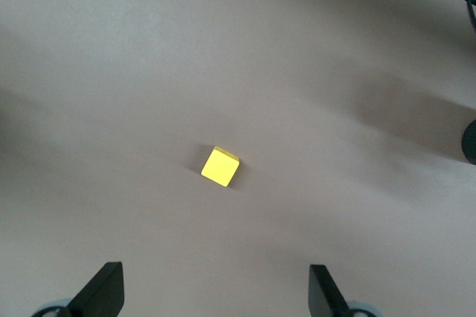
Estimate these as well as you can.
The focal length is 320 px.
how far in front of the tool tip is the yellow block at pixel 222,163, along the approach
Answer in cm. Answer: Roughly 37.2 centimetres.
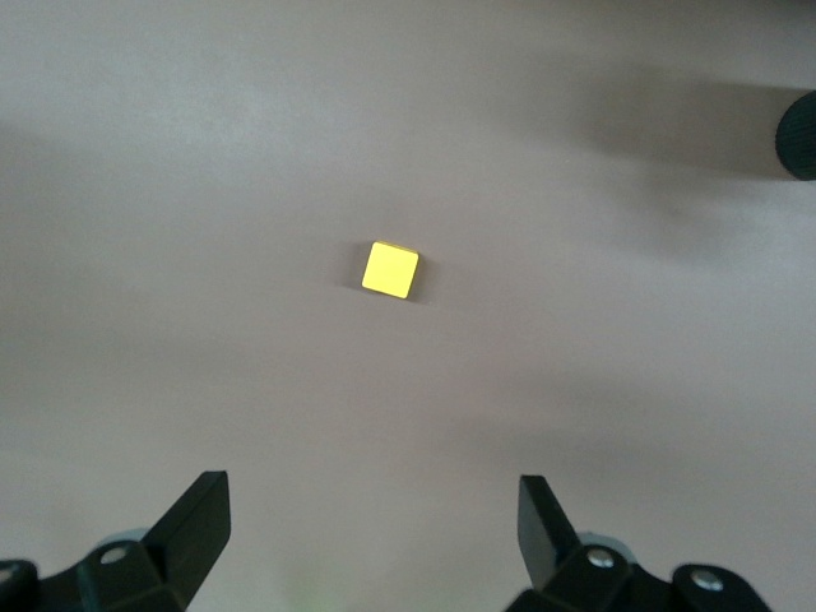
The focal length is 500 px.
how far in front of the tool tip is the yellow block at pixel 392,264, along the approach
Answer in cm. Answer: Roughly 36.4 centimetres.
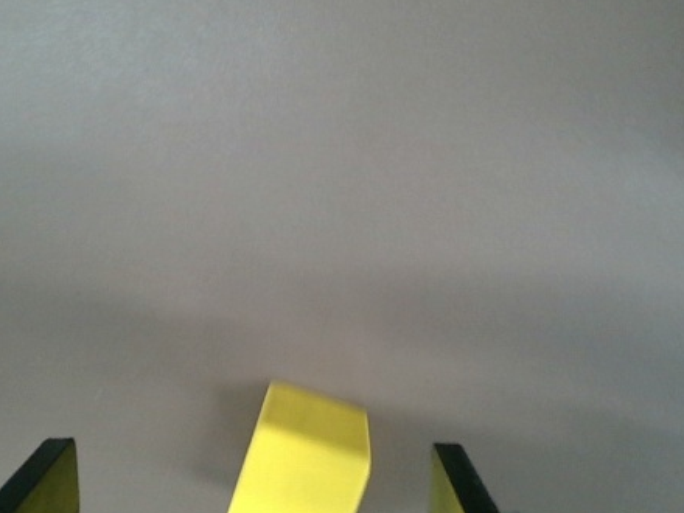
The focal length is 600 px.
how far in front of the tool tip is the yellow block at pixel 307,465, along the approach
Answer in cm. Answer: Roughly 7.6 centimetres.
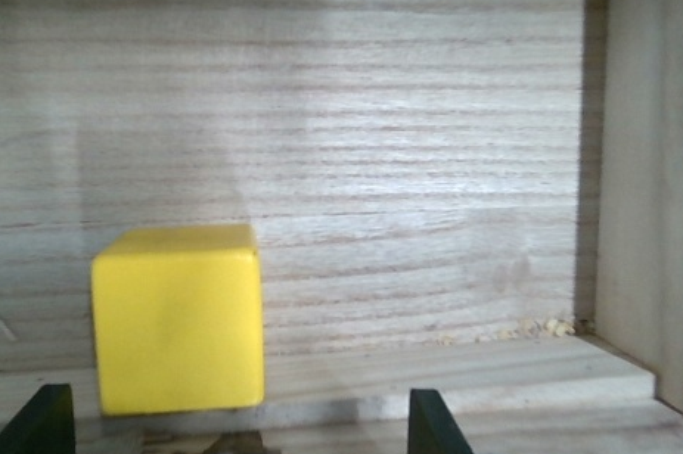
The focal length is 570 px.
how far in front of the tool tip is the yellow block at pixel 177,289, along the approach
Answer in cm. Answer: Roughly 0.6 centimetres.
